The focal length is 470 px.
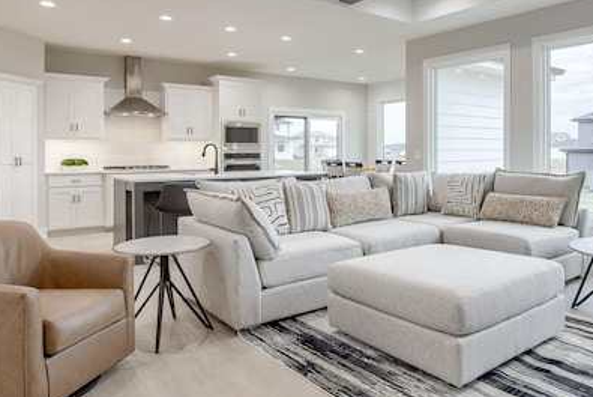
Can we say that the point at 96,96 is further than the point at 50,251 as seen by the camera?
Yes

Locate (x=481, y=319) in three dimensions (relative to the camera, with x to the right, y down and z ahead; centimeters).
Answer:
(93, 60, 232)

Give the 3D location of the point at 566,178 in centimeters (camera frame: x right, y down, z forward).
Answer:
(253, -19, 415)

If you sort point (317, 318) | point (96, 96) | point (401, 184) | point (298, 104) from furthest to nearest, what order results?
point (298, 104), point (96, 96), point (401, 184), point (317, 318)

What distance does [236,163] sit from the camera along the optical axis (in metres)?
8.61

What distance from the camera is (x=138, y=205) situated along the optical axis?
5.38 m

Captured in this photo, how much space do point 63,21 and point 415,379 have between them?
564 centimetres

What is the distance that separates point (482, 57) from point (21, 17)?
540cm

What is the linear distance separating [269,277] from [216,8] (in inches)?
125

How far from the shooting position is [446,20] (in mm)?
5221

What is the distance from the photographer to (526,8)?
4.71 metres

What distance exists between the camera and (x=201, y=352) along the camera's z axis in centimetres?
297

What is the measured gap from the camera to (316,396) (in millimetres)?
2398

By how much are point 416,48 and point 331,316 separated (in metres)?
4.44

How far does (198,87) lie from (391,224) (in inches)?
204

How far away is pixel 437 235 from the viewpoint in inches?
168

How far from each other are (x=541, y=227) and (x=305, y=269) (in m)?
2.19

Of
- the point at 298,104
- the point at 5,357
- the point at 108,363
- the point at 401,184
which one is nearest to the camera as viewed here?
the point at 5,357

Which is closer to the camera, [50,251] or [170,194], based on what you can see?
[50,251]

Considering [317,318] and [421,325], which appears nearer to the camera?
[421,325]

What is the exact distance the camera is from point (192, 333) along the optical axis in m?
3.28

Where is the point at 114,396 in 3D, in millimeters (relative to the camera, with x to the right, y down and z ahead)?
(-864, 950, 2505)

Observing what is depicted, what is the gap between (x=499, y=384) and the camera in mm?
2368
